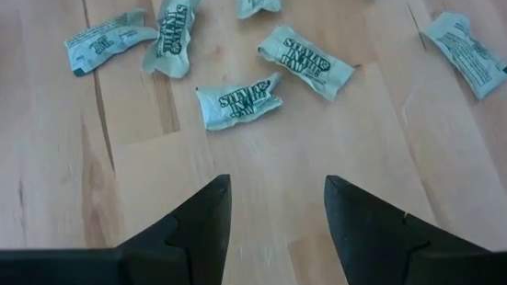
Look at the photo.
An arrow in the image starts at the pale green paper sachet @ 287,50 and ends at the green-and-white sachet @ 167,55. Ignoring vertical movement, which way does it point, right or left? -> left
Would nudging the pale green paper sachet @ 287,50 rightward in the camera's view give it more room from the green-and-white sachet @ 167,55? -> yes
